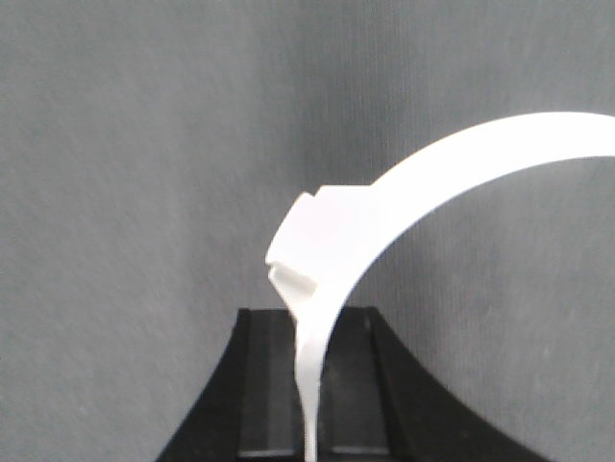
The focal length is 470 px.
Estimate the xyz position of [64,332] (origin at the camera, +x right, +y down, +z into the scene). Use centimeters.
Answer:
(-13.9, 6.7, 27.6)

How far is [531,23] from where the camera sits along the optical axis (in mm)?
266

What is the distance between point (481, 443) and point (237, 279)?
0.687 ft

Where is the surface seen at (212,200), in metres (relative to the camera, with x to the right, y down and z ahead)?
(-0.054, -0.009, 0.276)

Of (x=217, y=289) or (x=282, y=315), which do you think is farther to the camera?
(x=217, y=289)

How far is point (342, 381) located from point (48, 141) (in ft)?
0.873

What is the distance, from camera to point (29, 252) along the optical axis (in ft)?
0.929

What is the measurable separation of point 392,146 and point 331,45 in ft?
0.229

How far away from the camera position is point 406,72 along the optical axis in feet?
0.889

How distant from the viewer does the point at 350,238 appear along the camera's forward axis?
0.311ft

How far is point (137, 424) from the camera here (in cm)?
26.7

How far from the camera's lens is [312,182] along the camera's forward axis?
27.1 centimetres

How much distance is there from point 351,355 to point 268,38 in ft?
0.752

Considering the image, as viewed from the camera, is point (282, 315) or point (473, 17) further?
point (473, 17)

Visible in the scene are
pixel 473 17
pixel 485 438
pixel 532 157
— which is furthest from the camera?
pixel 473 17

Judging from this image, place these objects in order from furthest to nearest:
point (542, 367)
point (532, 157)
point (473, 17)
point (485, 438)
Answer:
point (473, 17)
point (542, 367)
point (532, 157)
point (485, 438)

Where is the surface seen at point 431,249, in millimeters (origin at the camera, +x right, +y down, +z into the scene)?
(68, 18, 260)

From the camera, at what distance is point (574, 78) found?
261mm

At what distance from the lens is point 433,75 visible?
26.9 centimetres

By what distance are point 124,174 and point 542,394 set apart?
259 millimetres

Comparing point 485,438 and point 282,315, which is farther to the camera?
point 282,315

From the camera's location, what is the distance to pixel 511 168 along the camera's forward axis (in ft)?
0.313
